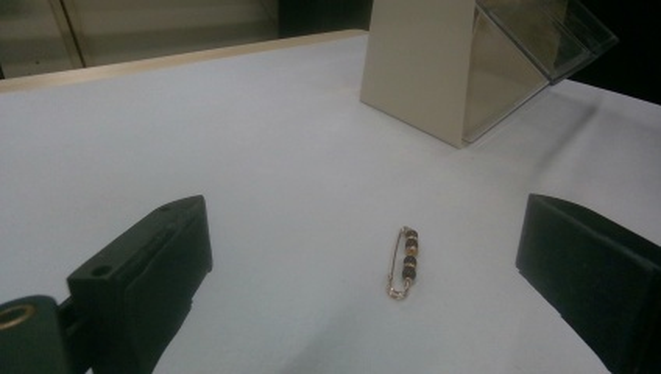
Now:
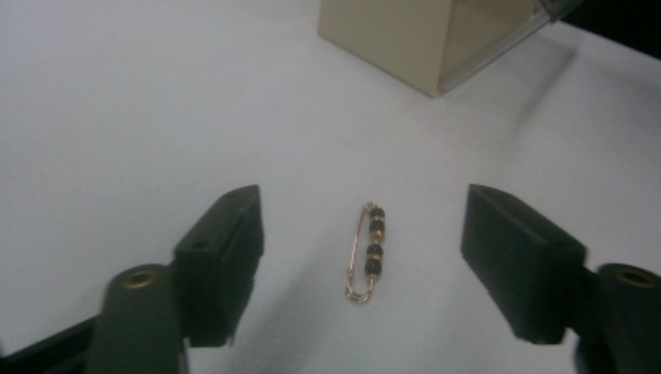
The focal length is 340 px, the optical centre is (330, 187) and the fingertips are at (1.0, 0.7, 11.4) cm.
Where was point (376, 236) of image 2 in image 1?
[411, 250]
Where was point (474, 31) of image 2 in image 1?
[492, 93]
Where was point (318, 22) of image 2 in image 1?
[360, 90]
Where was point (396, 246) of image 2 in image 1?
[430, 260]
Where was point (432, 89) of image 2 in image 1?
[458, 141]
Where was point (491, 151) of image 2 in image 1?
[515, 191]
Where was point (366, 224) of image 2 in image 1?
[402, 242]
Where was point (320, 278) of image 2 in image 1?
[361, 280]
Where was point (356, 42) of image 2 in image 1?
[391, 105]
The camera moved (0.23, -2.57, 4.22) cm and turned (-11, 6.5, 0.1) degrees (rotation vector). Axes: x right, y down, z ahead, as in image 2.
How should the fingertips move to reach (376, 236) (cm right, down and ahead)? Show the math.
In image 1: (411, 250)
Lens distortion: small
Corrected for the turn = (411, 250) rotated by (11, -6.5, -0.1) degrees = (370, 183)
Shift in y = 183 - 236 = -53 px
Pixels from centre = 183 - 187 = -4 px
Depth = (focal length * move down - pixels from centre * move ahead) / shift = (340 * (-2.57) - (-4) * 4.22) / (-53) = (-873.8 - (-16.88)) / (-53) = -856.92 / (-53) = 16.2 cm
Right of the camera = (x - centre x) * depth / focal length = (376 - 330) * 16.2 / 340 = 2.2 cm
Down from the camera = (y - centre y) * depth / focal length = (236 - 187) * 16.2 / 340 = 2.3 cm
Offset = (right, down, depth) - fingertips = (2.2, 2.3, 16.2) - (1.0, 0.7, 11.4) = (1.2, 1.6, 4.8) cm
Would closing now pinch that exact spot? no
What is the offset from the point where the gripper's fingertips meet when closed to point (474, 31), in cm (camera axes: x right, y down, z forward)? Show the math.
In image 1: (492, 93)
Lens distortion: small
Corrected for the turn = (492, 93) rotated by (11, -6.5, -0.1) degrees = (457, 24)
Shift in x = 457 - 474 = -17 px
Pixels from centre = 457 - 330 = 127 px
Depth = (focal length * move right - pixels from centre * move ahead) / shift = (340 * 0.23 - 127 * 4.22) / (-17) = (78.2 - 535.94) / (-17) = -457.74 / (-17) = 26.9 cm
Right of the camera = (x - centre x) * depth / focal length = (474 - 330) * 26.9 / 340 = 11.4 cm
Down from the camera = (y - centre y) * depth / focal length = (31 - 187) * 26.9 / 340 = -12.3 cm
Offset = (right, down, depth) - fingertips = (11.4, -12.3, 26.9) - (1.0, 0.7, 11.4) = (10.4, -13.0, 15.5) cm
Would closing now pinch that exact spot? no
